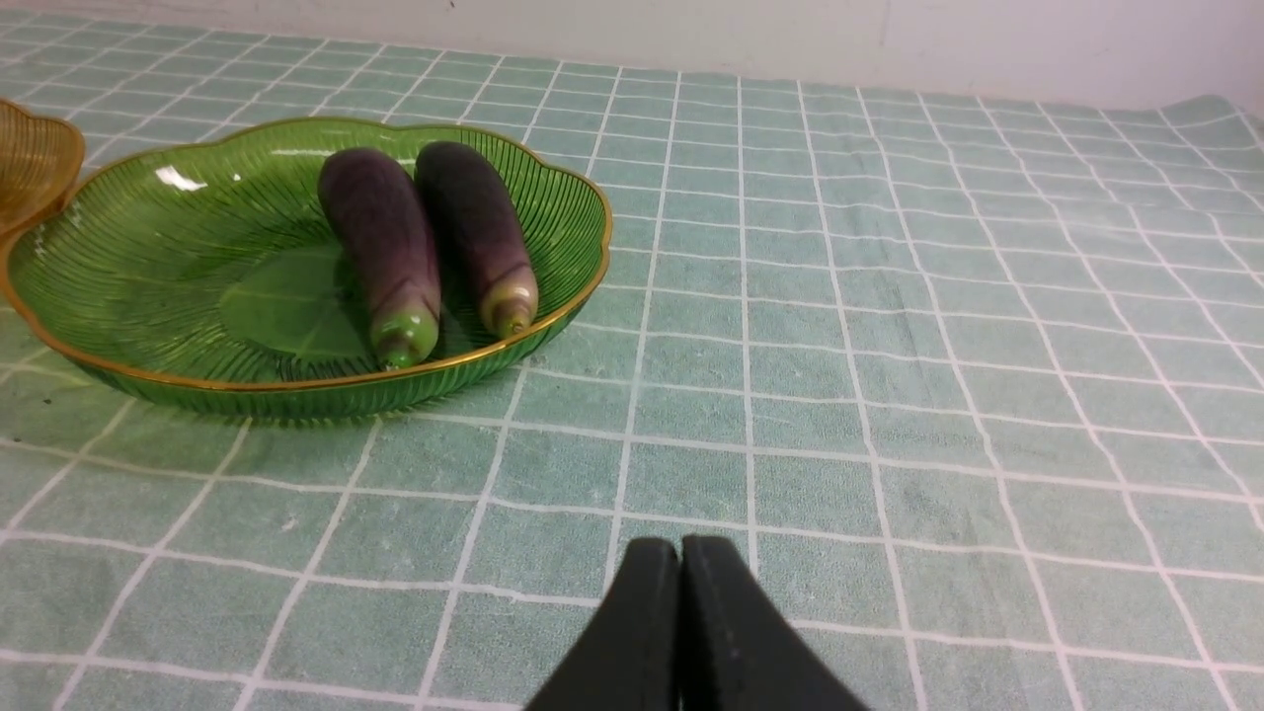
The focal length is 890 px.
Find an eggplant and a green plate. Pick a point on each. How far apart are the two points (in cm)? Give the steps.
Eggplant: pixel (370, 203), depth ≈ 41.6 cm
Green plate: pixel (182, 284), depth ≈ 42.3 cm
Offset across the image ≈ 9.8 cm
Depth offset = 42.3 - 41.6 = 0.7 cm
Total distance = √(offset across the image² + depth offset²) = √(9.8² + 0.7²) = 9.8 cm
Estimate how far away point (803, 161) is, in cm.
60.9
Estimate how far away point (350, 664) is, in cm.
26.6
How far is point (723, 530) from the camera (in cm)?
31.9
